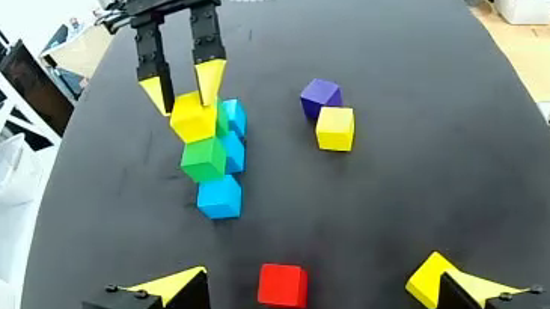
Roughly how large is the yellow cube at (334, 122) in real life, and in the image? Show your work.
Actual size ≈ 4.0 cm
Edges: (334, 107), (334, 149)
Size in pixels = 149 - 107 = 42 px
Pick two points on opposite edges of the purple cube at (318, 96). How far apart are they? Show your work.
Actual size ≈ 3.9 cm
Edges: (304, 105), (338, 86)
Size in pixels = √((338 - 304)² + (105 - 86)²) = 39 px
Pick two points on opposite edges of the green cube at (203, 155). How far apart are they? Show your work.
Actual size ≈ 3.5 cm
Edges: (203, 140), (203, 181)
Size in pixels = 181 - 140 = 41 px
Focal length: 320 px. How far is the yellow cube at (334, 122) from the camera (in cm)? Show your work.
Distance from the camera = focal length × actual size / size in pixels = 320 × 4.0 / 42 = 30.5 cm
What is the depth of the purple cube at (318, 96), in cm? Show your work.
Distance from the camera = focal length × actual size / size in pixels = 320 × 3.9 / 39 = 32.0 cm
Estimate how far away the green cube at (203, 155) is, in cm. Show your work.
Distance from the camera = focal length × actual size / size in pixels = 320 × 3.5 / 41 = 27.3 cm
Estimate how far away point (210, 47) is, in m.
0.232
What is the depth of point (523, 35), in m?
1.508
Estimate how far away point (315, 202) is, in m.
0.283
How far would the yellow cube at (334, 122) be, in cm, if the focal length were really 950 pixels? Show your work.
Distance from the camera = focal length × actual size / size in pixels = 950 × 4.0 / 42 = 90.5 cm
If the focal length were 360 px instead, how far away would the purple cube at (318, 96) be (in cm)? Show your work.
Distance from the camera = focal length × actual size / size in pixels = 360 × 3.9 / 39 = 36.0 cm
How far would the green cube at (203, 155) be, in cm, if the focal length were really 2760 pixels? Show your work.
Distance from the camera = focal length × actual size / size in pixels = 2760 × 3.5 / 41 = 235.6 cm
